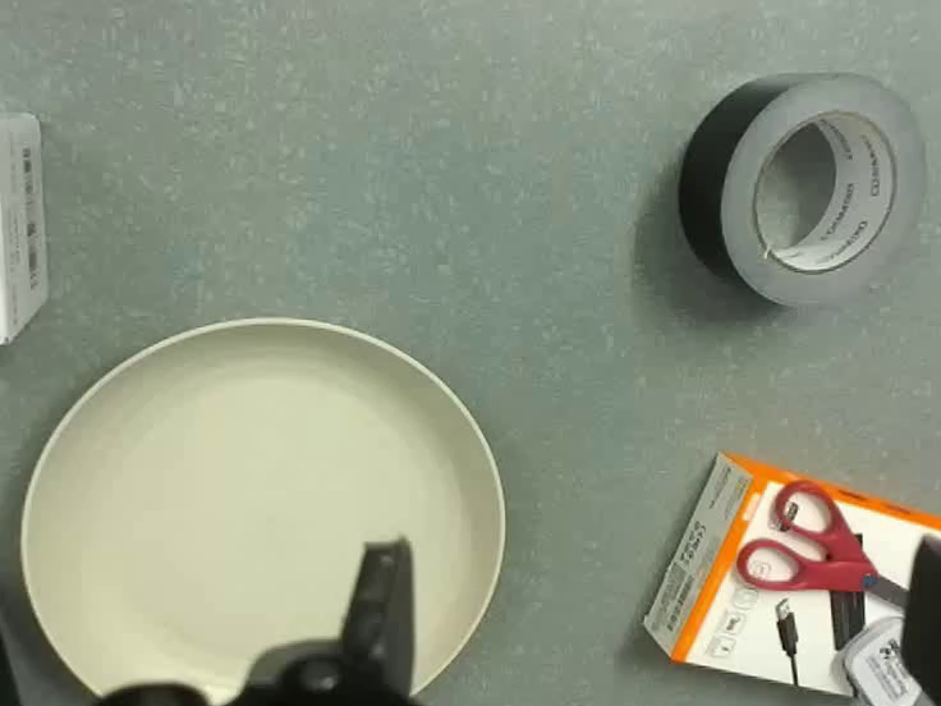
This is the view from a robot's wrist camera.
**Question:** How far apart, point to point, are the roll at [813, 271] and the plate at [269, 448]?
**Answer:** Around 30.7 centimeters.

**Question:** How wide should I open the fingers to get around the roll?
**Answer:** Looks like 12.5 centimeters.

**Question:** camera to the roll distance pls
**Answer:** Roughly 49.8 centimeters from the viewpoint.

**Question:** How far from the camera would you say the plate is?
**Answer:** I'd say 51.2 centimeters.

